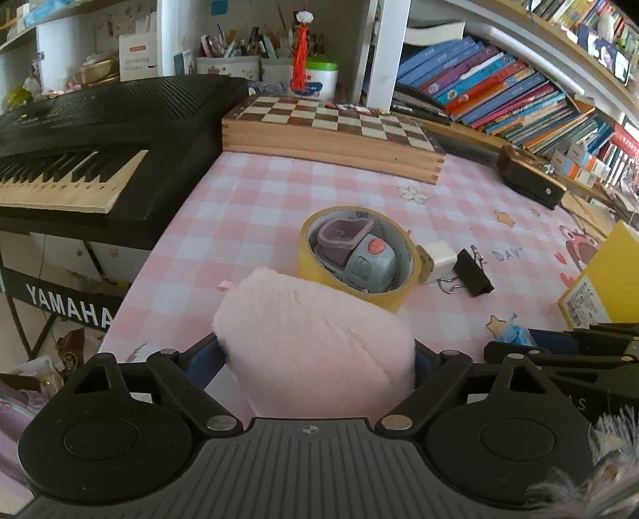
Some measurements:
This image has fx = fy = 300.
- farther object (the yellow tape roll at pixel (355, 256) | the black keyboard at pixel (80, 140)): the black keyboard
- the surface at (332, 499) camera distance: 0.039 metres
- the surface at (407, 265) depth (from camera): 0.190 metres
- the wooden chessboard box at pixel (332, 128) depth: 0.329 metres
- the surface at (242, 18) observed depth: 0.516 metres
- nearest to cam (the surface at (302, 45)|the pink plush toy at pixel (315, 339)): the pink plush toy at pixel (315, 339)
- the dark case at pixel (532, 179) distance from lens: 0.377 metres
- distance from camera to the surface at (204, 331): 0.182 metres
